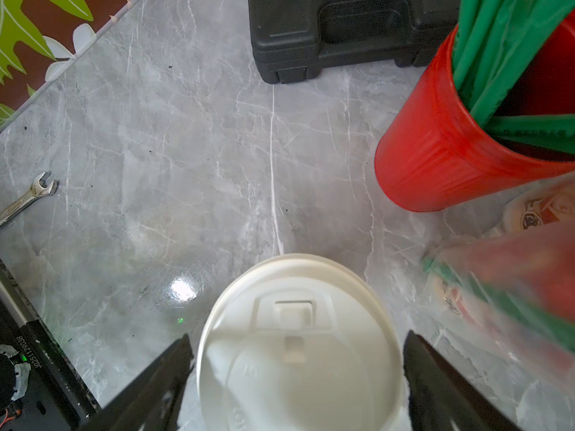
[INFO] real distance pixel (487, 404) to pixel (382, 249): 8.5 inches
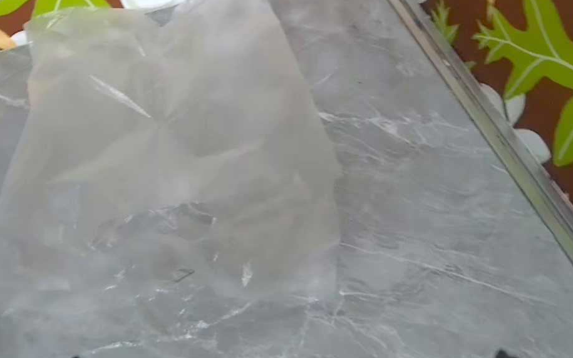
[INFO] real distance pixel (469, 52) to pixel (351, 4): 5.6 inches
